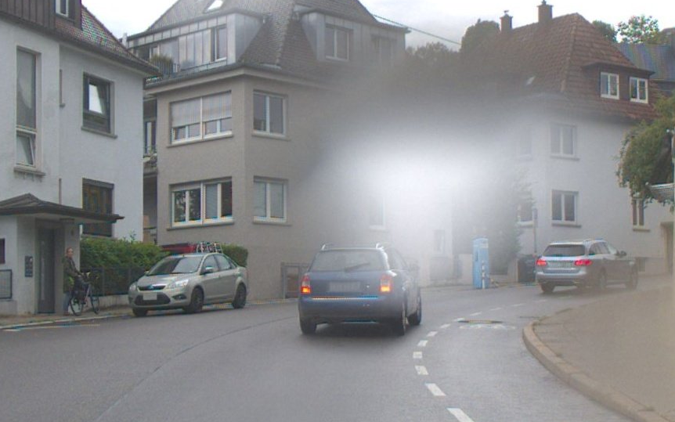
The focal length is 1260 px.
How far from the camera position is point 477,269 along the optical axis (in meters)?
47.5

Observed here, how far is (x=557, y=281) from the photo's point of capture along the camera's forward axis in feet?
116

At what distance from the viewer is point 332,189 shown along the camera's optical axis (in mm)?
48494

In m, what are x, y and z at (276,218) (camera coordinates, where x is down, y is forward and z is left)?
(0.25, 46.37, 2.24)

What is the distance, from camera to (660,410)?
1097 cm

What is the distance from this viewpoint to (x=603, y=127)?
61.2 meters

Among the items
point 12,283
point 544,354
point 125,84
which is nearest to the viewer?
point 544,354

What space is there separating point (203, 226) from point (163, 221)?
2.36m

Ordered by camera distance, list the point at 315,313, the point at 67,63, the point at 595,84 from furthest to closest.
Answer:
the point at 595,84
the point at 67,63
the point at 315,313

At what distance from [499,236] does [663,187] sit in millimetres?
27584

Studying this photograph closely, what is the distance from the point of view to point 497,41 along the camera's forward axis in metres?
69.2

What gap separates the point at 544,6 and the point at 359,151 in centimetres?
2079

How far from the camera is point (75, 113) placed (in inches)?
1434

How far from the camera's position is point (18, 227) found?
32.0m

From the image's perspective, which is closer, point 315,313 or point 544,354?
point 544,354

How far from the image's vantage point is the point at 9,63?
32.9 meters

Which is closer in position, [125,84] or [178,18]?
[125,84]

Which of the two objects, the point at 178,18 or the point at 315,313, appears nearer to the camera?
the point at 315,313

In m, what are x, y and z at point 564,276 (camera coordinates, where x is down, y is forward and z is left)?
(1.75, 35.24, -6.30)

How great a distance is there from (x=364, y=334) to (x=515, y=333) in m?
2.53

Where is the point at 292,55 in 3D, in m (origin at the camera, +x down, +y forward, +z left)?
(-5.57, 47.72, 1.69)

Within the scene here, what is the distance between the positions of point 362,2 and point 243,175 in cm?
1184

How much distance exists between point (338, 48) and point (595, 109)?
15.8 m
